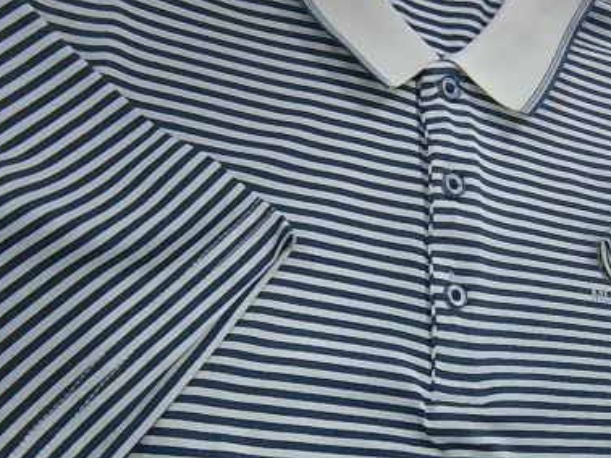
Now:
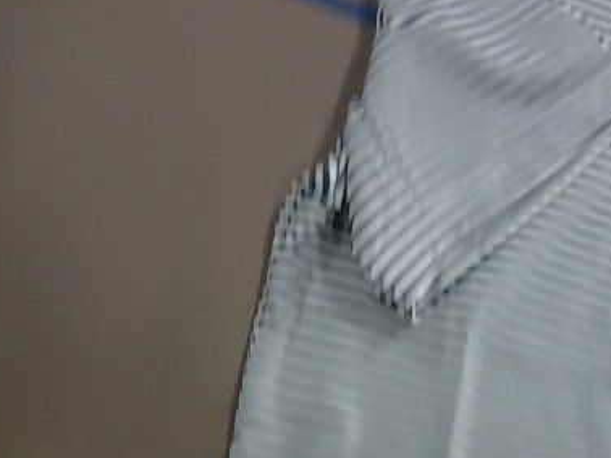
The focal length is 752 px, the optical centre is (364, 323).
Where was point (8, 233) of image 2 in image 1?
out of view
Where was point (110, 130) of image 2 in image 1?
out of view
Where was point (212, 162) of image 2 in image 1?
out of view
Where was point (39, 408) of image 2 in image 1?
out of view
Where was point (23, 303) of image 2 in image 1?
out of view
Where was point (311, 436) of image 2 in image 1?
out of view
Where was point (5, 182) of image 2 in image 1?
out of view
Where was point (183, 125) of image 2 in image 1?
out of view
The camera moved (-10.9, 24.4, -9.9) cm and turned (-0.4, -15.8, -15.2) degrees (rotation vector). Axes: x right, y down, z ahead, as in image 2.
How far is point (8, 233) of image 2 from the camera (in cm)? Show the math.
Same point in image 1: out of view, so can't triangulate
Depth by eye ~ 29.5 cm
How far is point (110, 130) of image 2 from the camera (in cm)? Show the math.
Same point in image 1: out of view, so can't triangulate
Depth by eye ~ 30.8 cm
